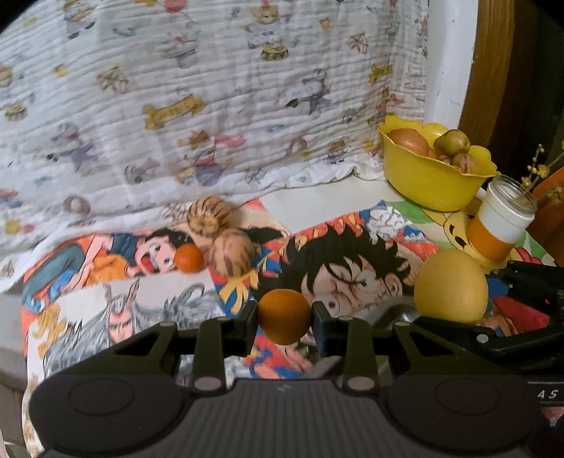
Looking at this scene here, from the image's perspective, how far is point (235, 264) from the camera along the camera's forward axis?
0.843 feet

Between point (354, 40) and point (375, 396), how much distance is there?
392 millimetres

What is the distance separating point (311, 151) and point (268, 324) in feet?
1.00

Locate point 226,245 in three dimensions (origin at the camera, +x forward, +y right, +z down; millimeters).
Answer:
(254, -58, 1)

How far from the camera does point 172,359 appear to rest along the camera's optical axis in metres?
0.08

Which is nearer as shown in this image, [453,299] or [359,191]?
[453,299]

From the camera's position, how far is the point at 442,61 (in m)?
0.36

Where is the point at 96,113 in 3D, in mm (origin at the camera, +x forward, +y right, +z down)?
(198, -201, -140)

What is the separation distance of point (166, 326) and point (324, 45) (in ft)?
1.15

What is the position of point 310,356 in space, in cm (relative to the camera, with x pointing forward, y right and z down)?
(21.8, 2.3, 10.0)

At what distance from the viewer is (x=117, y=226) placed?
28.8 centimetres

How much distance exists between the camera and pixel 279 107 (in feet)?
0.99

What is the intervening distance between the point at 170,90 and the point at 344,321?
10.84 inches

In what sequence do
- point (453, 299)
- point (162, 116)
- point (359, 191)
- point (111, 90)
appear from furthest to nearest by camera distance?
point (359, 191), point (162, 116), point (111, 90), point (453, 299)

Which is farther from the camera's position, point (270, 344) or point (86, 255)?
point (86, 255)

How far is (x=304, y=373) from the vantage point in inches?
7.64

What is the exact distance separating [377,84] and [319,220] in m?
0.24

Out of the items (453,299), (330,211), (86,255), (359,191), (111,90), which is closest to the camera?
(453,299)

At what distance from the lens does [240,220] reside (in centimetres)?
34.7

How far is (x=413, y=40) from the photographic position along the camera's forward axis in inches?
11.69

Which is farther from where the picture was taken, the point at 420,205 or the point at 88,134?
the point at 420,205

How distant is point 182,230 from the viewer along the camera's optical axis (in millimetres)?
322

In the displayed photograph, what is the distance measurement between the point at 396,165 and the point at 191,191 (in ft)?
0.97
